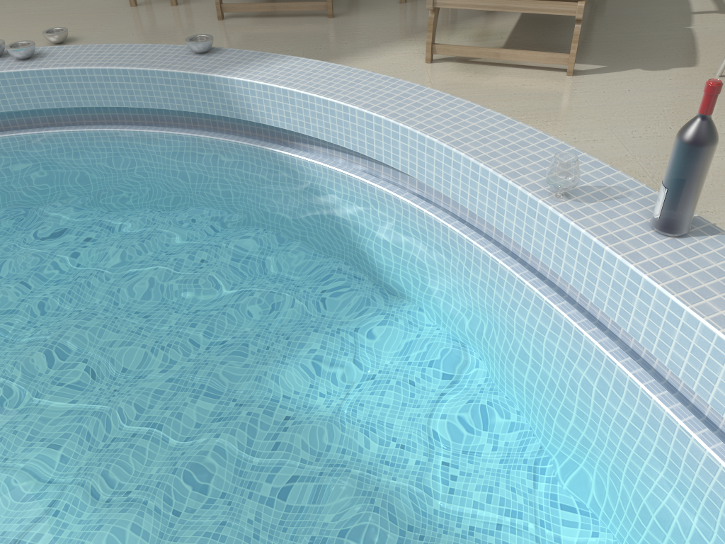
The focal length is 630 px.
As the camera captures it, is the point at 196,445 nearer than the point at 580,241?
Yes

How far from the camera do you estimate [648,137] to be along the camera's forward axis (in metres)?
2.44

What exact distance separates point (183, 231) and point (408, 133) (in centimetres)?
97

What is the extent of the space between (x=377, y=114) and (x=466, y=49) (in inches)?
33.8

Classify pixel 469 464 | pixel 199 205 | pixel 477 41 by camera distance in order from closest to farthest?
pixel 469 464 < pixel 199 205 < pixel 477 41

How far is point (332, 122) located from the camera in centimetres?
272

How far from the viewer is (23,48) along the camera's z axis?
3141mm

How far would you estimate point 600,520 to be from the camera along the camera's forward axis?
4.84ft

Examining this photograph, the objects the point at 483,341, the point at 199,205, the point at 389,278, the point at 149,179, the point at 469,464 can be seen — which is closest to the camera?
the point at 469,464

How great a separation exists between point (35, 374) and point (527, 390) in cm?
148

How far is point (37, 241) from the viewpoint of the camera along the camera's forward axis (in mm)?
2498

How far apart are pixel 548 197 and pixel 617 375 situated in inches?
22.6

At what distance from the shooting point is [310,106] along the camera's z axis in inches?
108

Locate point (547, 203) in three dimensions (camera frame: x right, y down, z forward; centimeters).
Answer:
(57, -21, 195)

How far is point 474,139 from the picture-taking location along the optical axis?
7.58 feet

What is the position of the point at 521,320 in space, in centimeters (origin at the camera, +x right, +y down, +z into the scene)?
(51, 16, 203)

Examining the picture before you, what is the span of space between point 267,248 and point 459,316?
80 centimetres

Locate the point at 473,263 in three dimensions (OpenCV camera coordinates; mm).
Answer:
(401, -29, 2272)

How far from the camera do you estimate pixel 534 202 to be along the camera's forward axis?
6.52ft

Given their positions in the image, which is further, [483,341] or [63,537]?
[483,341]

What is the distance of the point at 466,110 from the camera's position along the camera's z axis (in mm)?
2515

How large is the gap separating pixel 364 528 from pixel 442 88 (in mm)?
2069
